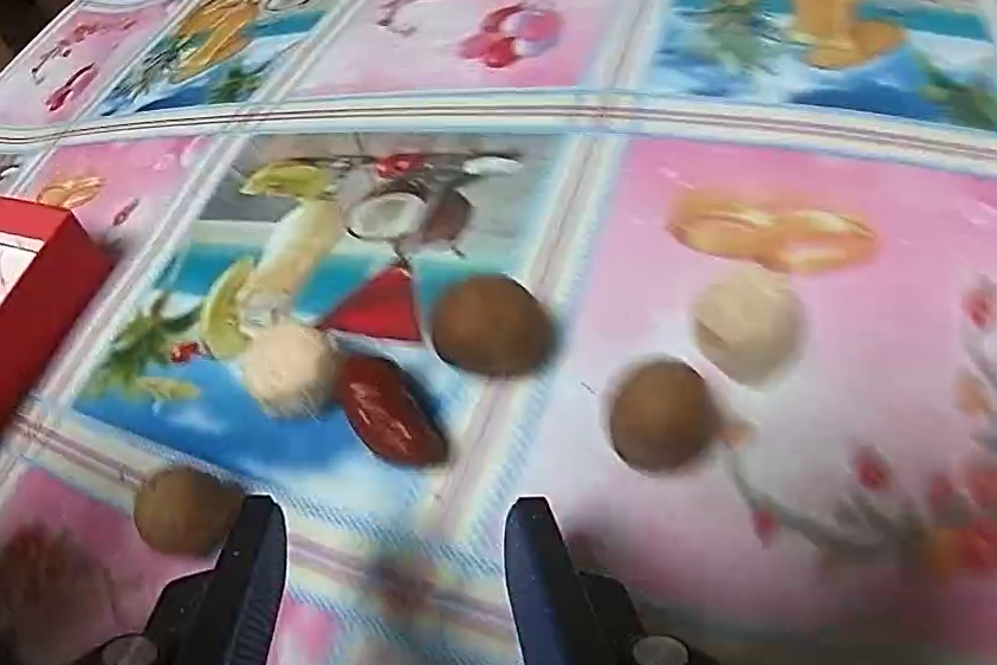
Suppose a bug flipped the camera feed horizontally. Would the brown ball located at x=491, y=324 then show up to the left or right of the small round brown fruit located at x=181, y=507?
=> left
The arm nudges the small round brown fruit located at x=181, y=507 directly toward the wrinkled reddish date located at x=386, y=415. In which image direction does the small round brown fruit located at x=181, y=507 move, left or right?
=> right
